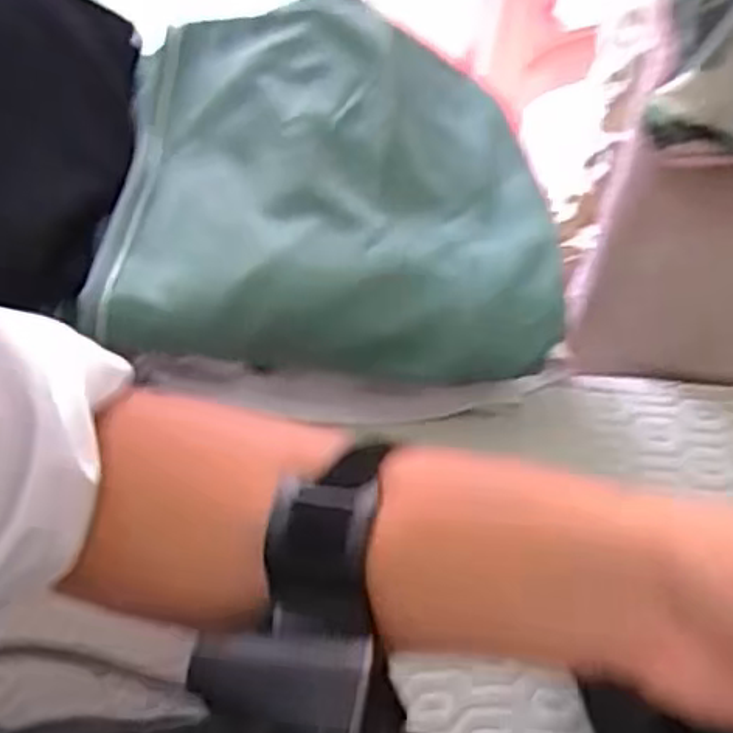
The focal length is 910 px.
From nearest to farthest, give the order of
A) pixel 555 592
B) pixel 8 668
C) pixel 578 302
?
pixel 555 592, pixel 8 668, pixel 578 302

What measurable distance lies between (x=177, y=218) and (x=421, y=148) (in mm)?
169

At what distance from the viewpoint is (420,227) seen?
591mm

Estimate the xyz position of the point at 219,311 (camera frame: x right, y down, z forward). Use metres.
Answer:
(-0.088, -0.034, 0.544)

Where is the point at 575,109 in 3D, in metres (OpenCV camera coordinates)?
(0.307, -0.380, 1.331)

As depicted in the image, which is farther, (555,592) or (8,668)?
(8,668)

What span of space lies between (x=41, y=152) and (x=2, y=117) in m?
0.04

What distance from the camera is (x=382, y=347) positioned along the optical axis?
56.6 cm

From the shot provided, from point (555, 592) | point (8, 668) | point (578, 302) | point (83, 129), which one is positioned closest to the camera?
point (555, 592)

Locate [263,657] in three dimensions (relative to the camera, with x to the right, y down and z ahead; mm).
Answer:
(-33, 93, 299)

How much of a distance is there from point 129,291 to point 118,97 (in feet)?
0.55

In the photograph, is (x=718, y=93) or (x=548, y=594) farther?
(x=718, y=93)

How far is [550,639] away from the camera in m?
0.28

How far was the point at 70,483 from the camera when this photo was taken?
32.6 centimetres

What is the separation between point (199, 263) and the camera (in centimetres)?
55.3

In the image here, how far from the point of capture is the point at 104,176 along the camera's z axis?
581 mm

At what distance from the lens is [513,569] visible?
27.5 centimetres

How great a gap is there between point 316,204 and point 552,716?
0.33 meters

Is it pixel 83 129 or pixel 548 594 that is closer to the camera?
pixel 548 594

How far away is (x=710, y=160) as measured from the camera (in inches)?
23.00

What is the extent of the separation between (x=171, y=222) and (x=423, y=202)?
166mm

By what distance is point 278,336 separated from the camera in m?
0.56

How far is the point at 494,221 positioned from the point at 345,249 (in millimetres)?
111
